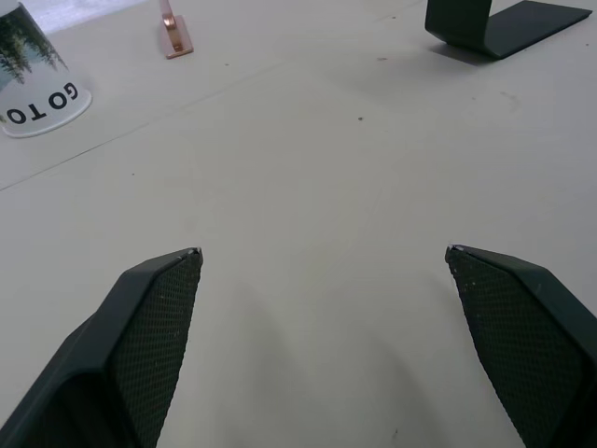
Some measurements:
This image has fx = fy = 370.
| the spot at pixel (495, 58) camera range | 26.7 centimeters |
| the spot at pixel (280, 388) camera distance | 12.3 centimeters |
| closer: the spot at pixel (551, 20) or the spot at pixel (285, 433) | the spot at pixel (285, 433) |
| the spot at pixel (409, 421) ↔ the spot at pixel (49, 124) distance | 37.3 centimeters |
